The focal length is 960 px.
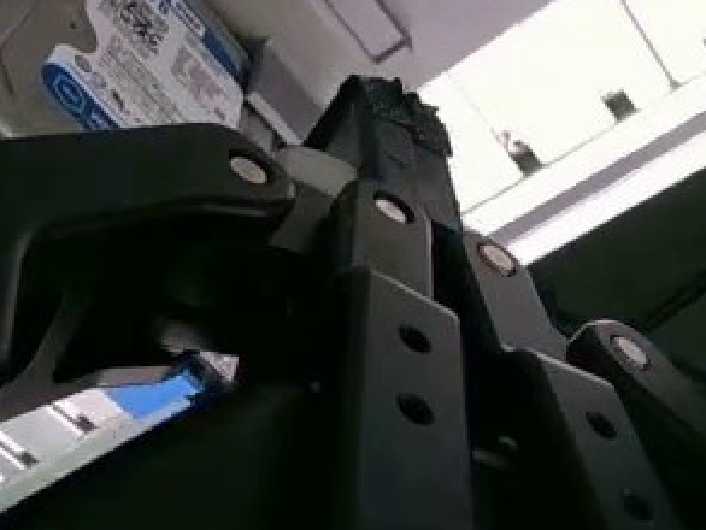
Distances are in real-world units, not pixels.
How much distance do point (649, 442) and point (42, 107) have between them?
0.491 ft

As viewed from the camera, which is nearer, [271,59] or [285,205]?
[285,205]

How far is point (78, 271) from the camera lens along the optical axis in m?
0.096

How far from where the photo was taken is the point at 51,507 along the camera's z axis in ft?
0.226

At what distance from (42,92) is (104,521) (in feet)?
0.519

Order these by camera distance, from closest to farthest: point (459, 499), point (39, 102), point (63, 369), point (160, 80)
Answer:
point (459, 499) < point (63, 369) < point (39, 102) < point (160, 80)

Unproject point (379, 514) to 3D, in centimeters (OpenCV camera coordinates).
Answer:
(0.2, 1.8, 7.1)

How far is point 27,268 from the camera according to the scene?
87 mm

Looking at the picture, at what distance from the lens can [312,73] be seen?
0.335 metres

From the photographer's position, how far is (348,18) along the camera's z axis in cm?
31.5

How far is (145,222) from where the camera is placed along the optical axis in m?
0.098

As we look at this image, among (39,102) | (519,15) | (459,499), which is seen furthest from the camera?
(519,15)

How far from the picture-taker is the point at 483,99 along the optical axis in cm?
35.2

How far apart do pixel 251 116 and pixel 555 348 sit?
20.3cm

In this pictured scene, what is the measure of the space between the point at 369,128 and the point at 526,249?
9.75 inches

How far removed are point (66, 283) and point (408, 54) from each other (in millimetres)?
241

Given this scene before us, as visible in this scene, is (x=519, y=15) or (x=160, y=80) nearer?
(x=160, y=80)

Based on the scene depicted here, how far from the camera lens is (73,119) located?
214 millimetres

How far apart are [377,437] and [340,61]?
26.8 cm

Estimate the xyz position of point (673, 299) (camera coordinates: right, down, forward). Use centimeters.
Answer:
(46.7, 4.9, 142.0)

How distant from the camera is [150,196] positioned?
0.324ft

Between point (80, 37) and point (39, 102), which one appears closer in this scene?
point (39, 102)

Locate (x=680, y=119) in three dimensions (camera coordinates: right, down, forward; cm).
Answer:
(12.2, -5.5, 35.7)
